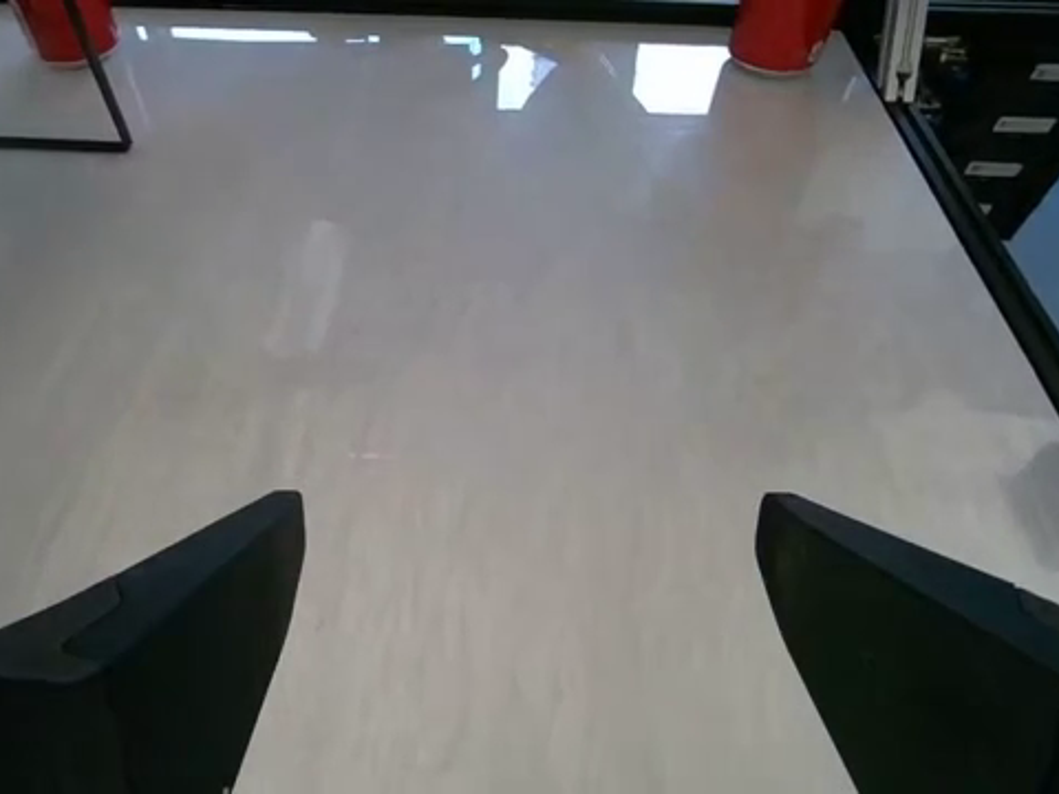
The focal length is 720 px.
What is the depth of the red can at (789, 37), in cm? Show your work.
True span: about 6.5 cm
Edge pixels: (731, 37), (826, 37)
Span in pixels = 826 - 731 = 95 px
Distance from the camera = focal length * true span / span in pixels = 720 * 6.5 / 95 = 49.3 cm
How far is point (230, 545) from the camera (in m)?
0.086
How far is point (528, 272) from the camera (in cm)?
39.5
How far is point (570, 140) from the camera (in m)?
0.477
